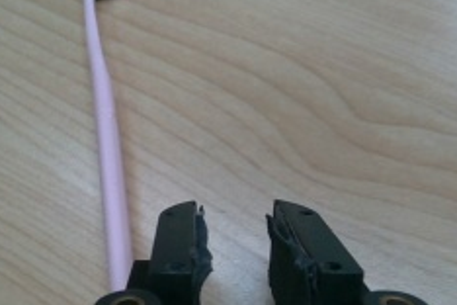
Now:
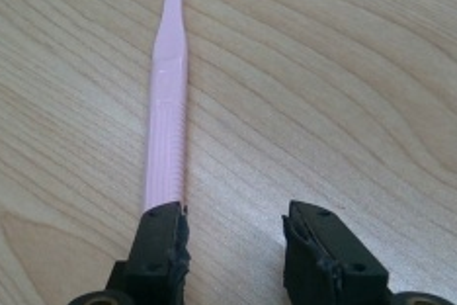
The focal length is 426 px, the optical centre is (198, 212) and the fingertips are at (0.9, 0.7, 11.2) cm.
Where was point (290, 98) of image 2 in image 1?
[176, 119]
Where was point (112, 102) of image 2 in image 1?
[14, 135]
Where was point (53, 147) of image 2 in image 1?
out of view
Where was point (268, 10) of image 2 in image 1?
[158, 45]
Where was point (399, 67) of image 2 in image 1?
[272, 85]
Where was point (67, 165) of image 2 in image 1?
out of view
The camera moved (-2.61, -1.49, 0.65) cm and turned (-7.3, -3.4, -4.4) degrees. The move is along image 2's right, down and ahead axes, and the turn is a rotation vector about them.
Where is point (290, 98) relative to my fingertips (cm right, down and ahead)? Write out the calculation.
In image 1: (176, 119)
Lens distortion: small
With the camera's turn undone = (176, 119) rotated by (7.3, 3.4, 4.4) degrees = (211, 60)
Shift in x = 211 - 290 = -79 px
Pixels from centre = 211 - 198 = 13 px
Depth = (focal length × move right - pixels from centre × move ahead) / shift = (426 × (-2.61) - 13 × 0.65) / (-79) = (-1111.86 - 8.45) / (-79) = -1120.31 / (-79) = 14.2 cm
Right of the camera = (x - centre x) × depth / focal length = (290 - 198) × 14.2 / 426 = 3.1 cm
Down from the camera = (y - centre y) × depth / focal length = (98 - 212) × 14.2 / 426 = -3.8 cm
From the fingertips = (right, down, depth) - fingertips = (3.1, -3.8, 14.2) - (0.9, 0.7, 11.2) = (2.2, -4.5, 3.0) cm
Is that point where the fingertips would close? no
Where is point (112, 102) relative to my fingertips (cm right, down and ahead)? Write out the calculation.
In image 1: (14, 135)
Lens distortion: small
With the camera's turn undone = (14, 135) rotated by (7.3, 3.4, 4.4) degrees = (46, 67)
Shift in x = 46 - 112 = -66 px
Pixels from centre = 46 - 198 = -152 px
Depth = (focal length × move right - pixels from centre × move ahead) / shift = (426 × (-2.61) - (-152) × 0.65) / (-66) = (-1111.86 - (-98.8)) / (-66) = -1013.06 / (-66) = 15.3 cm
Right of the camera = (x - centre x) × depth / focal length = (112 - 198) × 15.3 / 426 = -3.1 cm
Down from the camera = (y - centre y) × depth / focal length = (102 - 212) × 15.3 / 426 = -4.0 cm
From the fingertips = (right, down, depth) - fingertips = (-3.1, -4.0, 15.3) - (0.9, 0.7, 11.2) = (-4.0, -4.7, 4.1) cm
Is that point where the fingertips would close? no
